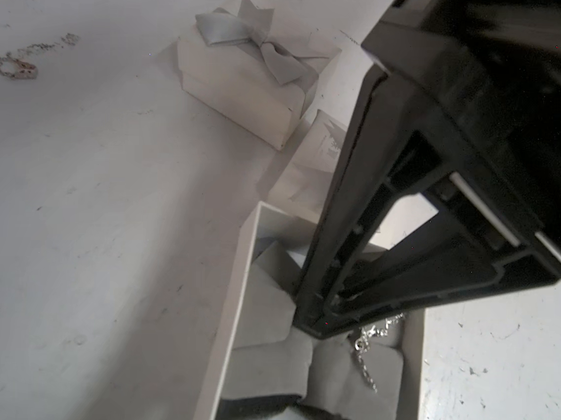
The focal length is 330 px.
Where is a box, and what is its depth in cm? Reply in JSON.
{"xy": [228, 77], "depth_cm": 18.9}
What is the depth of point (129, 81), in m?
0.200
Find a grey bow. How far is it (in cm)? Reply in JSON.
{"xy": [240, 30], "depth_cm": 18.9}
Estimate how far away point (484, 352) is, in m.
0.203
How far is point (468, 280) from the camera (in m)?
0.096
